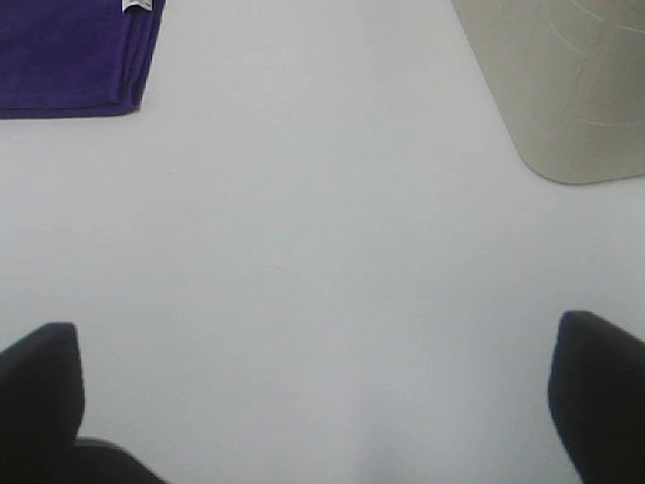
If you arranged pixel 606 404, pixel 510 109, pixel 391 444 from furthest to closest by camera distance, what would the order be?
pixel 510 109
pixel 391 444
pixel 606 404

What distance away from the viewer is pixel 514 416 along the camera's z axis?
33.1 centimetres

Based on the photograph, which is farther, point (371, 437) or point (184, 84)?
point (184, 84)

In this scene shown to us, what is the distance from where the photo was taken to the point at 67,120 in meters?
0.433

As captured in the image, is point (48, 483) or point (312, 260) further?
point (312, 260)

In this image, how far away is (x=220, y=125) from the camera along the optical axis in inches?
16.86

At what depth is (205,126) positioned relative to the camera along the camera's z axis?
0.428 meters

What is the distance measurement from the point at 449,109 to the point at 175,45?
0.212 metres

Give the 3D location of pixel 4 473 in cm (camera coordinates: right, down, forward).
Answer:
(-4.6, 3.4, 9.4)

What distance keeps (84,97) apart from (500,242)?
298 millimetres

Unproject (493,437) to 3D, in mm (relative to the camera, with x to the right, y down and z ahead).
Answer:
(86, 98, 326)

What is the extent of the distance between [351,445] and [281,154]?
19.0 cm

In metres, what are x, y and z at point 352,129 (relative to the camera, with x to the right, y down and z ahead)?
(0.021, -0.078, 0.425)

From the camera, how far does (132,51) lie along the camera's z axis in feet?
1.508

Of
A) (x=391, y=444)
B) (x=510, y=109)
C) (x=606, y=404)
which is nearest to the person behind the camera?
(x=606, y=404)

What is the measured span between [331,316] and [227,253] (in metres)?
0.074

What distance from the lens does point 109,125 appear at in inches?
16.91

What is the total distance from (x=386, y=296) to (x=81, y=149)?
228 mm

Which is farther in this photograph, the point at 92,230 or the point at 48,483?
the point at 92,230

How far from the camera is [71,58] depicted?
0.453 m

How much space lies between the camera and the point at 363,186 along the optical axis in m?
0.402

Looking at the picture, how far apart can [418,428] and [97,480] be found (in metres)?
0.162

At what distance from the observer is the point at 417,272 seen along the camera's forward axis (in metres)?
0.371
